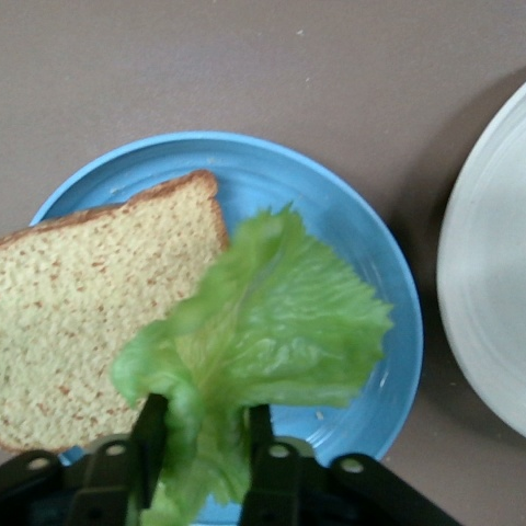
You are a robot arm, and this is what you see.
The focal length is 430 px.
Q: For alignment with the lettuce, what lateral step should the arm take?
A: right: 2.5 centimeters
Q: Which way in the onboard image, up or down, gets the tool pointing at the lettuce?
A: up
